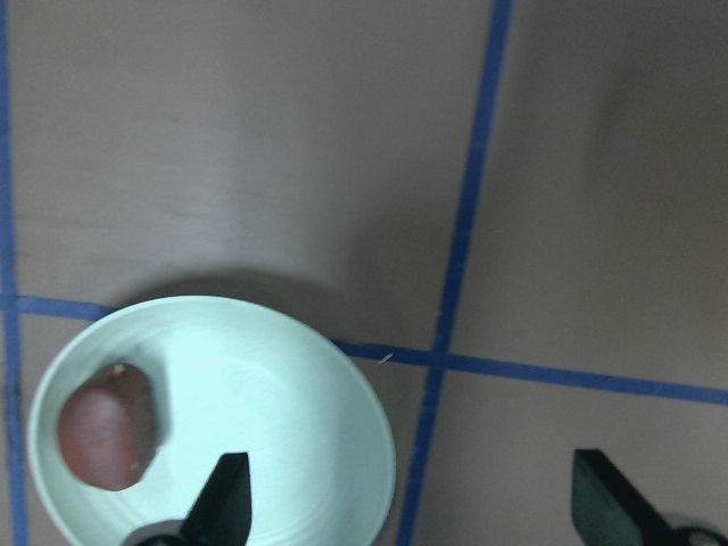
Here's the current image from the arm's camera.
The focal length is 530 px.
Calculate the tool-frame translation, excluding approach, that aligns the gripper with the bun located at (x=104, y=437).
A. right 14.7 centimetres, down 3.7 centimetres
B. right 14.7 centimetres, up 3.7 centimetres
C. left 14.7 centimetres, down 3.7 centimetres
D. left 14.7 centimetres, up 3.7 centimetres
C
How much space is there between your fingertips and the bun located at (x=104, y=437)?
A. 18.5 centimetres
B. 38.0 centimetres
A
